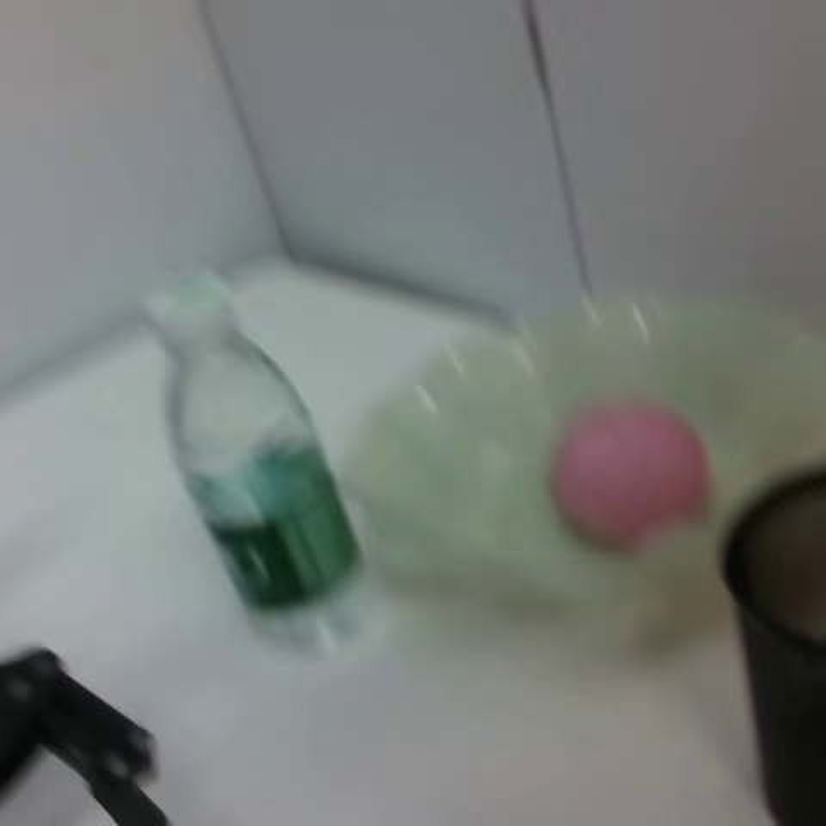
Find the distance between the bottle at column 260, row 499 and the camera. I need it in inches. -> Around 16.8 in
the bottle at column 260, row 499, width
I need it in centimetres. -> Around 5.9 cm
